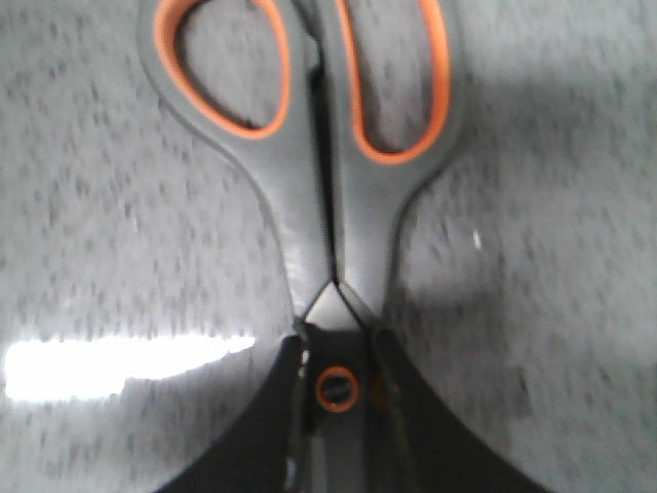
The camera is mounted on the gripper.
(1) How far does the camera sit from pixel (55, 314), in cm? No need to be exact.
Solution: Approximately 13 cm.
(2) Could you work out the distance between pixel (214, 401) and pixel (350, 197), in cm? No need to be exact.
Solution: Roughly 6 cm in a straight line.
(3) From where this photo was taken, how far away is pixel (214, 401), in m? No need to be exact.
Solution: I'd say 0.13 m.
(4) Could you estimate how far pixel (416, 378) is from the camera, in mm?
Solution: I'd say 92 mm.
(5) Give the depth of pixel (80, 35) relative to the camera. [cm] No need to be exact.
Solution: 13 cm from the camera.
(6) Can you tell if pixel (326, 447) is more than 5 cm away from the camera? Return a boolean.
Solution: true
